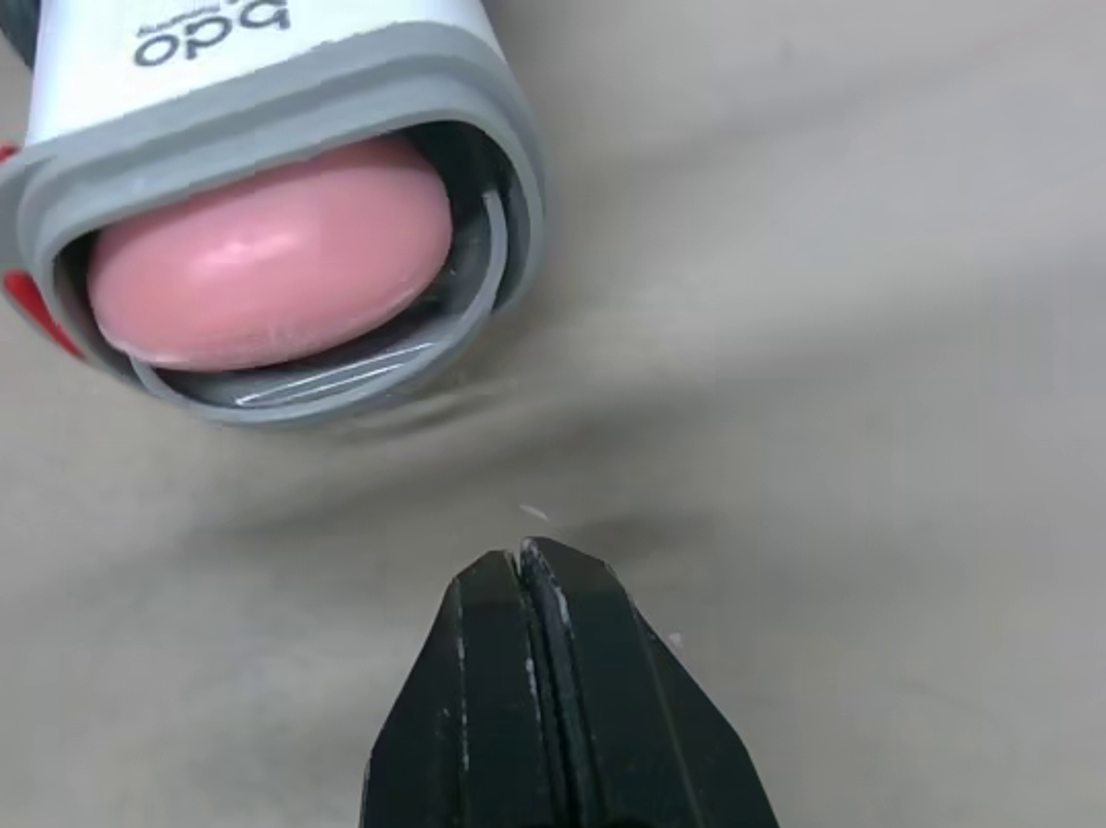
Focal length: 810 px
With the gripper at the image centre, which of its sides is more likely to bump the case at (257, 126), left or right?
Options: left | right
left

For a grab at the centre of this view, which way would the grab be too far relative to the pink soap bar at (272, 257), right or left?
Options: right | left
right

